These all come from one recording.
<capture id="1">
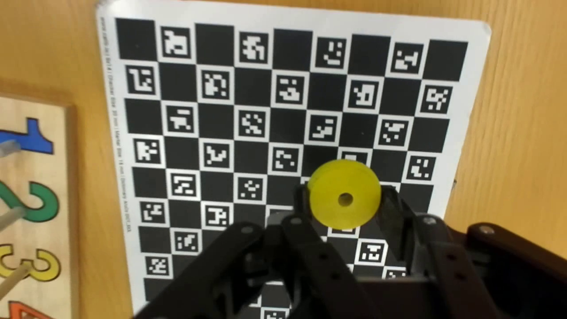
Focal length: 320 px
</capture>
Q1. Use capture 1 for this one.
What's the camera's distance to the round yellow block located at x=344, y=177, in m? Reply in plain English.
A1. The depth is 0.156 m.

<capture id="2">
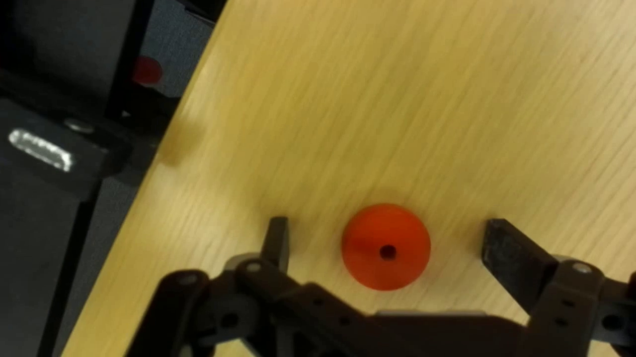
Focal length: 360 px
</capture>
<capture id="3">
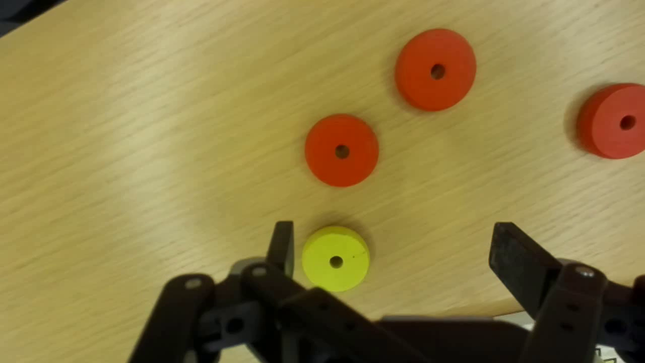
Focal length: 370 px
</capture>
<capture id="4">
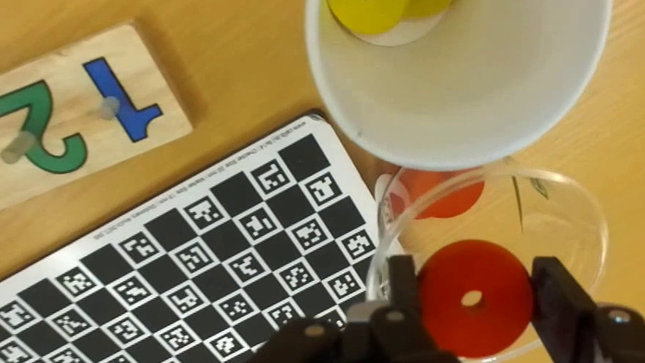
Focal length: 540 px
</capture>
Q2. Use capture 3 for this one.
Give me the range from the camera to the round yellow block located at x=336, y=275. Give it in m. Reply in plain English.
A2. About 0.198 m.

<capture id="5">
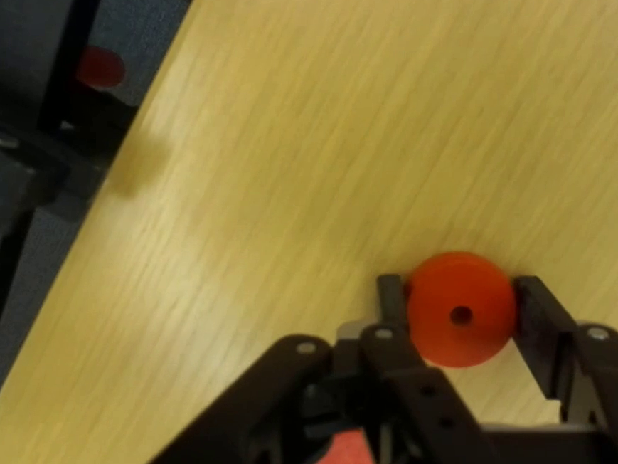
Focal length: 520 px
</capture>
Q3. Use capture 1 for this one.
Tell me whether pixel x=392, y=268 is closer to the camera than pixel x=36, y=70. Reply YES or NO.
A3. NO

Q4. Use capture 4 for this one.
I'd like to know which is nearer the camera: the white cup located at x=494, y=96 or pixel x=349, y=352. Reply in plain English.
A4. It's pixel x=349, y=352.

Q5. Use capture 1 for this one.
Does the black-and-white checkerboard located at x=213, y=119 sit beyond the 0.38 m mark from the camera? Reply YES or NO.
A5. NO

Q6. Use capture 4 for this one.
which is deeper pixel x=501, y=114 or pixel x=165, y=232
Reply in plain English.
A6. Pixel x=165, y=232 is the more distant one.

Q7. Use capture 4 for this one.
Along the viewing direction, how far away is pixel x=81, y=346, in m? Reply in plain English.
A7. Depth: 0.318 m.

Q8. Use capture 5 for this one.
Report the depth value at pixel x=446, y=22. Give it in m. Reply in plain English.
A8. It's roughly 0.149 m from the lens.

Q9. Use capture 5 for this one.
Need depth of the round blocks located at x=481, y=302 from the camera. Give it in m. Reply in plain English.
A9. The camera is 0.155 m from the round blocks located at x=481, y=302.

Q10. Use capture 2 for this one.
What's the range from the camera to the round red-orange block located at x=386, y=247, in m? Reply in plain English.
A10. 0.154 m from the camera.

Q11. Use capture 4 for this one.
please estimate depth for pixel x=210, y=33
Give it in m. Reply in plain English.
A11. It's about 0.253 m away.

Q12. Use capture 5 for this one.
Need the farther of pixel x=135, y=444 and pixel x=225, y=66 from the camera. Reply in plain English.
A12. Pixel x=135, y=444.

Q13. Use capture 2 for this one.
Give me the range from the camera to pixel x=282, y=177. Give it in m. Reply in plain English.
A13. Close to 0.154 m.

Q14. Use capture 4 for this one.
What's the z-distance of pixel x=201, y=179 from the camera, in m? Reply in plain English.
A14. Looks like 0.280 m.

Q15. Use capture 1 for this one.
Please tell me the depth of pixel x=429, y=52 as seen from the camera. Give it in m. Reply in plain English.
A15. Around 0.168 m.

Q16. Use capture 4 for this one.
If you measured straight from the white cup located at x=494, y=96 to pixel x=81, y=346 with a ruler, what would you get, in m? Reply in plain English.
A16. They're about 0.266 m apart.

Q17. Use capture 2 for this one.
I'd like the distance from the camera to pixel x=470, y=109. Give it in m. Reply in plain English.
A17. Looks like 0.147 m.

